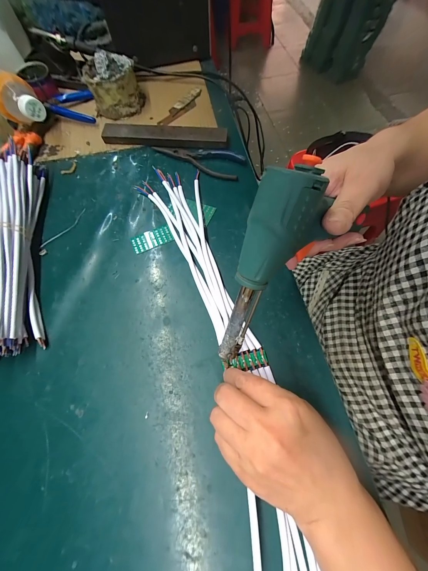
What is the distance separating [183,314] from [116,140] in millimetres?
333

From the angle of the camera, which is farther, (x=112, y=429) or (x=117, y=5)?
(x=117, y=5)

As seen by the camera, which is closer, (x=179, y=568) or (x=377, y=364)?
(x=179, y=568)

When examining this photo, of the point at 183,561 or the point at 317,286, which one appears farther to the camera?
the point at 317,286

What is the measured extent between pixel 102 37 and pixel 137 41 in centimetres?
15.8

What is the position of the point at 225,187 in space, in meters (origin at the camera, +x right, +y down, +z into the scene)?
(0.018, -0.153, 0.354)

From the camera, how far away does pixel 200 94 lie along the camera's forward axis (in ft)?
1.425

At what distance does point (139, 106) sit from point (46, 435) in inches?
20.74

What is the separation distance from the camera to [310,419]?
0.170 m

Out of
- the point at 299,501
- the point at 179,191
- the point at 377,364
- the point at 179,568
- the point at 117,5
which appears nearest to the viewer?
the point at 299,501

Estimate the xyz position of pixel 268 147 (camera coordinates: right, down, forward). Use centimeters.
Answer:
(32.7, -82.7, 136.7)

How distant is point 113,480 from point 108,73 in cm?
57.5

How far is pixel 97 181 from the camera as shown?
14.73 inches

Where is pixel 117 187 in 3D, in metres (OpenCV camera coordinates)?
(-0.155, -0.156, 0.366)

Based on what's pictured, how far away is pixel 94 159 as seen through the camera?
39.1cm

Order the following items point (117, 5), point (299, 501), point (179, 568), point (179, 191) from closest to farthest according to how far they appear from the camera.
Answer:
point (299, 501)
point (179, 568)
point (179, 191)
point (117, 5)

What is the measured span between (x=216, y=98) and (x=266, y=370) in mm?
477

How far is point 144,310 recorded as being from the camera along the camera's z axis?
0.933ft

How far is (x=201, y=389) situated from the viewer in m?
0.246

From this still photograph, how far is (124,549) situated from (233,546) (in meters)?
0.097

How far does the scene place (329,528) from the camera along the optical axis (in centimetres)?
16.1

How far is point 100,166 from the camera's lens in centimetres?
38.5

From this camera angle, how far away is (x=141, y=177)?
0.370 metres
